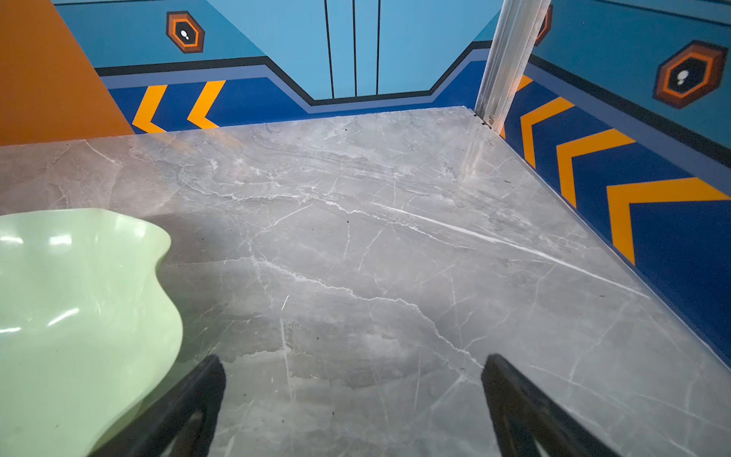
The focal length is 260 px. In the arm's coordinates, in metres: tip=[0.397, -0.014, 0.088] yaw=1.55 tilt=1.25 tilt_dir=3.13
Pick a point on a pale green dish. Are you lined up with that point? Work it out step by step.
Pale green dish: at (92, 326)
Spot straight below the gripper: (357, 415)
Offset right in the picture ≈ -0.188 m
Offset up in the picture ≈ 0.049 m
Picture right, in the arm's axes = (cos(yaw), sin(yaw)) = (cos(1.55), sin(1.55)) = (0.021, 1.000)
Picture up, in the arm's axes = (-sin(yaw), cos(yaw)) = (-1.000, 0.021)
Move = offset right × picture right + offset up × picture up = -0.188 × (0.021, 1.000) + 0.049 × (-1.000, 0.021) = (-0.053, -0.187) m
Goal = tip + move = (0.397, -0.014) + (-0.053, -0.187) = (0.344, -0.201) m
Distance to move = √((-0.053)² + (-0.187)²) = 0.194 m
Lined up (within 0.02 m)? 0.194 ≥ 0.02, so no
